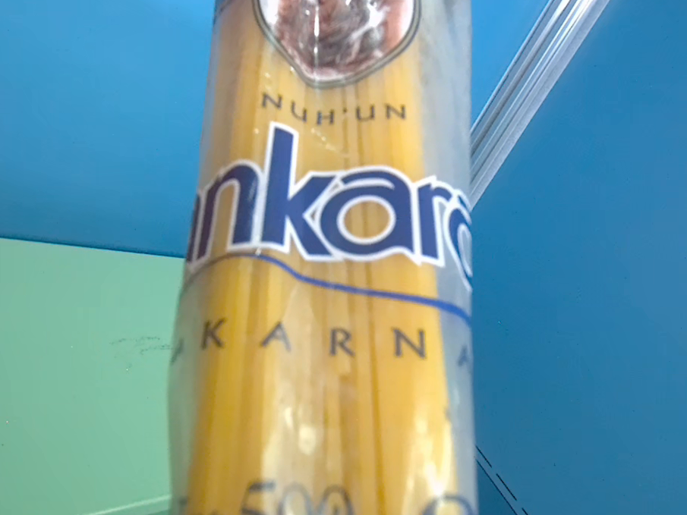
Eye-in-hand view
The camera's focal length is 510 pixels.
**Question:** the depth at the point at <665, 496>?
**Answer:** roughly 52.7 cm

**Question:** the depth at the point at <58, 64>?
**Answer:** roughly 40.3 cm

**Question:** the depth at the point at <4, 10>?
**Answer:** roughly 36.4 cm

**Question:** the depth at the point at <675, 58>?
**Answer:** roughly 56.3 cm

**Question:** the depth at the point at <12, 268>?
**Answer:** roughly 31.8 cm

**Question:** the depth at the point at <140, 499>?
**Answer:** roughly 24.7 cm

